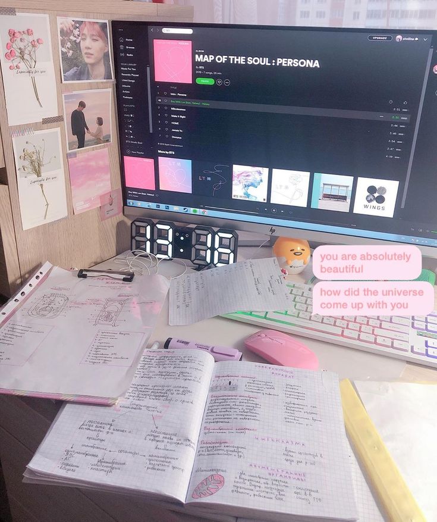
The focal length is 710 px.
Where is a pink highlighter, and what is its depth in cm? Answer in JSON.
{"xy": [206, 348], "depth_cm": 93.4}
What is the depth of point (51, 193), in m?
1.072
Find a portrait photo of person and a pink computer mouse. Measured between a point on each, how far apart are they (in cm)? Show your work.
Portrait photo of person: pixel (84, 50), depth ≈ 107.1 cm
Pink computer mouse: pixel (282, 349), depth ≈ 92.9 cm
Gap across the image ≈ 51.5 cm
Depth gap = 107.1 - 92.9 = 14.2 cm
Distance = sqrt(gap across the image^2 + depth gap^2) = sqrt(51.5^2 + 14.2^2) = 53.4 cm
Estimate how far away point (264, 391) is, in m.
0.863
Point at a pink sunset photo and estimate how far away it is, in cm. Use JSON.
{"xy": [89, 178], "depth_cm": 113.4}
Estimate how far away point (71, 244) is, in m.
1.132
